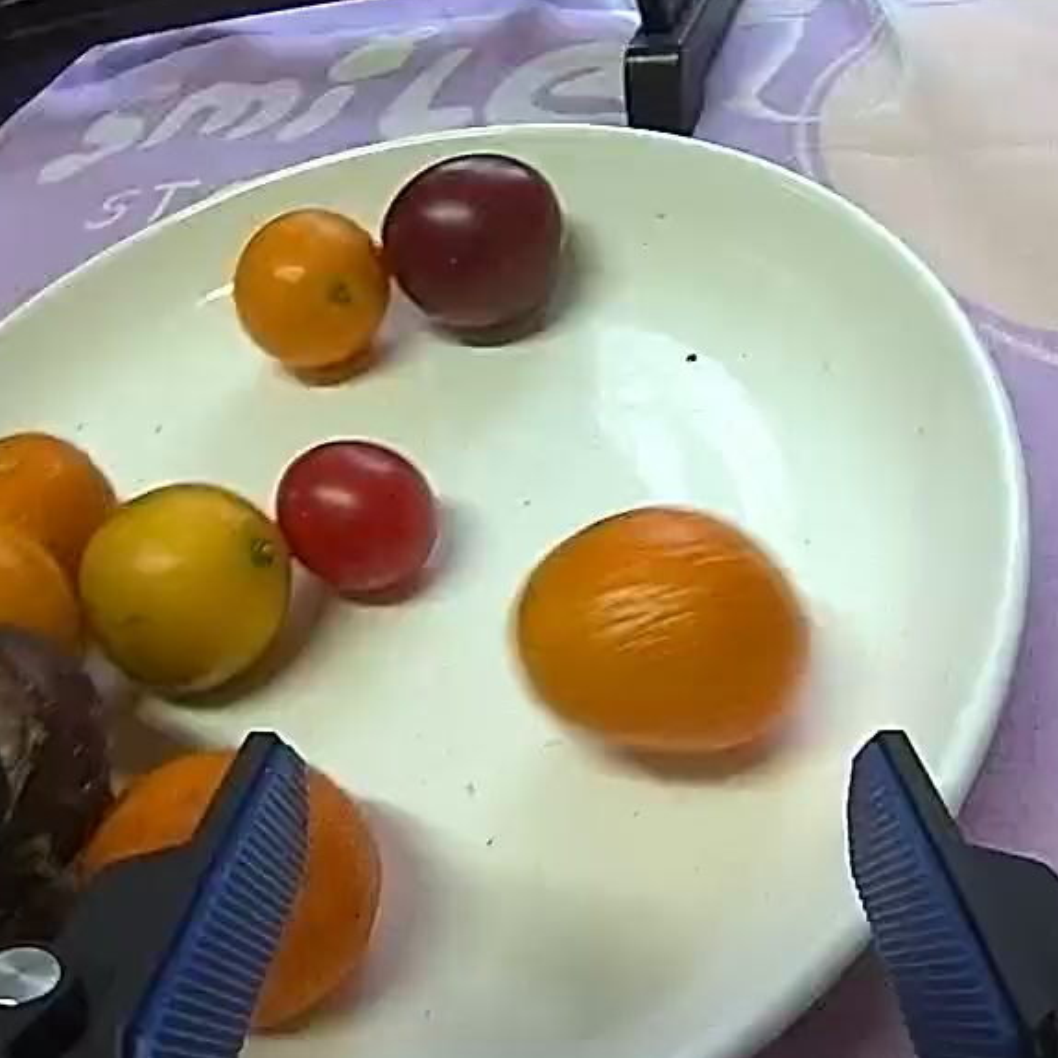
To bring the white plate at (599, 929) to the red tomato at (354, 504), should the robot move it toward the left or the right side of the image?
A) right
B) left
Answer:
B
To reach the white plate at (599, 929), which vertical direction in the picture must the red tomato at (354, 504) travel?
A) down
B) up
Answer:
A
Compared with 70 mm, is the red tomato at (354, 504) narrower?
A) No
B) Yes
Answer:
B
